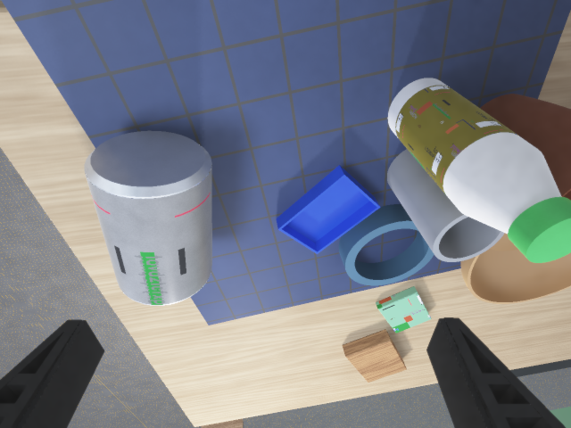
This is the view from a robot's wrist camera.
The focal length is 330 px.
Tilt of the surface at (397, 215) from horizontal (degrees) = 90 deg
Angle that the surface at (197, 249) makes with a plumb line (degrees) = 41 deg
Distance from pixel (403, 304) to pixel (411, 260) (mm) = 97 mm
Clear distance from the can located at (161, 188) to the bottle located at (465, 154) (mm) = 134 mm
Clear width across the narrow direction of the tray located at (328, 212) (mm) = 51 mm
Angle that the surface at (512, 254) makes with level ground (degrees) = 22 deg
